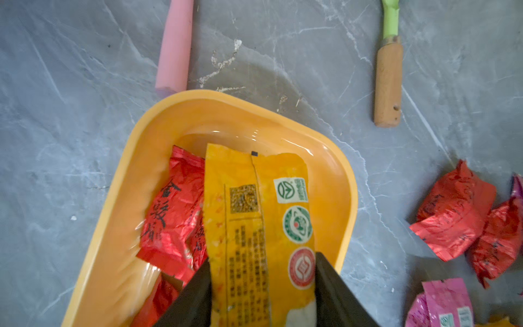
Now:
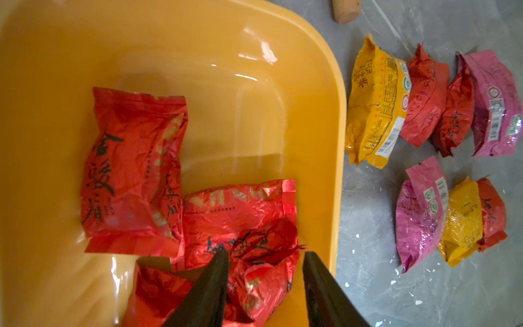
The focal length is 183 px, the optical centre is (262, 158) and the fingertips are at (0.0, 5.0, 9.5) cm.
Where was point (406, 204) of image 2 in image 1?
[418, 320]
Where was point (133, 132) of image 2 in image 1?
[188, 185]
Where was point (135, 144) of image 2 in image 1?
[187, 195]
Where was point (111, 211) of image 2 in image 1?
[159, 237]
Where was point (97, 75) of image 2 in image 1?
[178, 138]
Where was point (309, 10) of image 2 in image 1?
[352, 110]
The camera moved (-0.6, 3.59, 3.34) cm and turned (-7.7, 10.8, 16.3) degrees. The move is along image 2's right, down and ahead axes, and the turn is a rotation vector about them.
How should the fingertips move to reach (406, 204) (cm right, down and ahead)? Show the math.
Same point in image 1: (418, 320)
Lens distortion: small, but non-square pixels can throw off triangulation
Estimated depth ≈ 21.1 cm
Right of the camera ≈ 16.7 cm
Down from the camera ≈ 4.9 cm
From the fingertips = (right, down, depth) - fingertips = (16.7, 4.9, 21.1) - (0.0, 5.0, 9.5) = (16.7, -0.1, 11.6) cm
Would the fingertips close on that exact spot? no
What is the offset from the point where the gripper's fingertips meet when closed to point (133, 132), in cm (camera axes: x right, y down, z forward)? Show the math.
Same point in image 1: (188, 185)
Lens distortion: small
With the camera's turn undone = (188, 185) rotated by (7.7, -10.8, -16.3) degrees = (155, 188)
Disparity in y = 188 - 132 = 56 px
Pixels from centre = 188 - 158 = 30 px
Depth = (focal length * move down - pixels from centre * move ahead) / disparity = (183 * 3.59 - 30 * 3.34) / 56 = (656.97 - 100.2) / 56 = 556.77 / 56 = 9.9 cm
Right of the camera = (x - centre x) * depth / focal length = (133 - 262) * 9.9 / 183 = -7.0 cm
Down from the camera = (y - centre y) * depth / focal length = (132 - 158) * 9.9 / 183 = -1.4 cm
From the fingertips = (right, down, depth) - fingertips = (-7.0, -1.4, 9.9) - (0.0, 5.0, 9.5) = (-7.0, -6.4, 0.4) cm
Would the fingertips close on that exact spot? no
